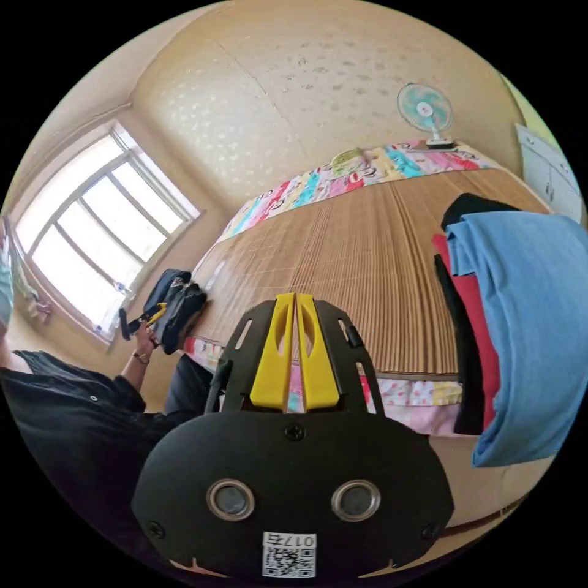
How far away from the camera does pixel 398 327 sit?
0.383 meters

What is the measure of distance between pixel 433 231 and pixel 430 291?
0.887 feet

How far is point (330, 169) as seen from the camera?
1320mm

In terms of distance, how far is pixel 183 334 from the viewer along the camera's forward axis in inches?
35.49

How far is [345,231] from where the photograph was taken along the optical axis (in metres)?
0.700

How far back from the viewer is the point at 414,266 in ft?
1.458

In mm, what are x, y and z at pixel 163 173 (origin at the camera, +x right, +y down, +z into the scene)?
(-1861, -1804, 1579)

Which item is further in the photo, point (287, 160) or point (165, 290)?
point (287, 160)

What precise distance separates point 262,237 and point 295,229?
0.294m

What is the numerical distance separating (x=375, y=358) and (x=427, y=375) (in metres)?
0.128

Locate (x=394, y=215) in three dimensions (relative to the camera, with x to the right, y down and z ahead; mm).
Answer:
(421, -364, 607)

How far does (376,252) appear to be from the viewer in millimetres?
549

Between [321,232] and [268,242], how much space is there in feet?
1.238

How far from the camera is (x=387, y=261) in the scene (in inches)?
19.91

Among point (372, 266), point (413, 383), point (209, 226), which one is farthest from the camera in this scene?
point (209, 226)

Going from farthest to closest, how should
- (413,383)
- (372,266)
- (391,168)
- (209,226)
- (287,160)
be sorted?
(209,226) > (287,160) > (391,168) > (372,266) > (413,383)

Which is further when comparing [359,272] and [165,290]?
[165,290]

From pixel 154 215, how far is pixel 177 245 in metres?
0.667

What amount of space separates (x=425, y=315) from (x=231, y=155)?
251.2 cm

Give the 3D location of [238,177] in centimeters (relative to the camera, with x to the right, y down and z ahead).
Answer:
(-76.4, -165.6, 189.9)

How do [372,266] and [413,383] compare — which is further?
[372,266]

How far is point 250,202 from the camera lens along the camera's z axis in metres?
2.060

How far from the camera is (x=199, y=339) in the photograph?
813 millimetres
